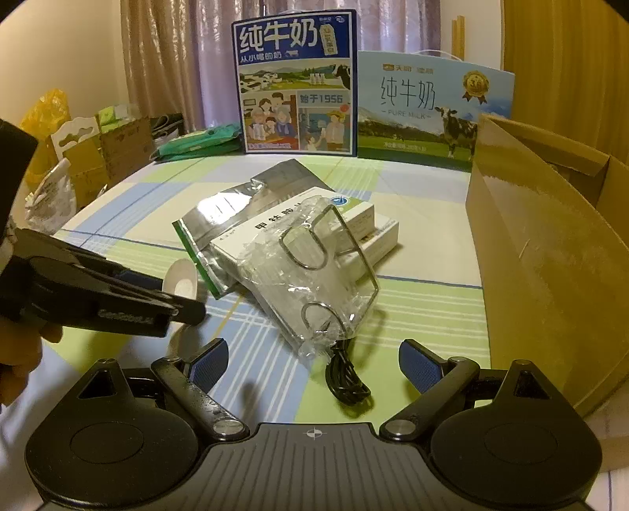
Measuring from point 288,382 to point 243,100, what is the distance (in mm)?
507

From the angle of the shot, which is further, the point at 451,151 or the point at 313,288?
the point at 451,151

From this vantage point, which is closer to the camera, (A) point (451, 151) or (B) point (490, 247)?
(B) point (490, 247)

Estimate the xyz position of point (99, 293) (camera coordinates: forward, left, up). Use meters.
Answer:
(0.106, 0.096, -0.010)

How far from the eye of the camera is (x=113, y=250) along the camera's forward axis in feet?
1.00

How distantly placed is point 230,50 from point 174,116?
47.2 cm

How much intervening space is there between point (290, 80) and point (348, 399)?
0.50 m

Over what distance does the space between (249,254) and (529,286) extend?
0.570ft

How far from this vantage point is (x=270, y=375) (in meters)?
0.18

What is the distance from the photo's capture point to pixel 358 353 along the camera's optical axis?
19.0cm

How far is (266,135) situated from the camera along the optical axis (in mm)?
515

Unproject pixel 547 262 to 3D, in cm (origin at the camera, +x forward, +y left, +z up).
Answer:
(11.0, -11.4, 0.5)

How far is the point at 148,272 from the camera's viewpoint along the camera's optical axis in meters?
0.27

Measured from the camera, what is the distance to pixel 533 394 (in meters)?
0.06

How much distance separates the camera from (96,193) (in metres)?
0.94

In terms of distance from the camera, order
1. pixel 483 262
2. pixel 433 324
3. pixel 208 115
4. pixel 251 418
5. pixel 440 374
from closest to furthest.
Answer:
pixel 440 374 < pixel 251 418 < pixel 433 324 < pixel 483 262 < pixel 208 115

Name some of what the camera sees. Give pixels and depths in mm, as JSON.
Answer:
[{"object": "open cardboard box", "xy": [550, 244], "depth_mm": 107}]

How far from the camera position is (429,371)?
3.95 inches
